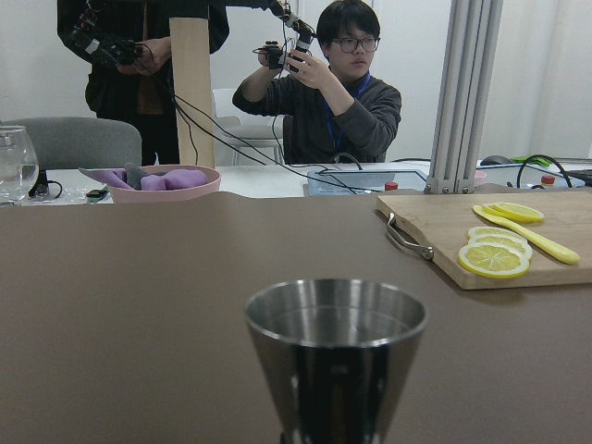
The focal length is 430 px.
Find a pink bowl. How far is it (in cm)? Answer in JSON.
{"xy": [117, 194], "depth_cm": 69.4}
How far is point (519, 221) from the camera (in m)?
0.499
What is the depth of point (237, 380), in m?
0.267
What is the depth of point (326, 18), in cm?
141.8
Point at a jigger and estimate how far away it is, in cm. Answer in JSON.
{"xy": [334, 332], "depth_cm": 18.8}
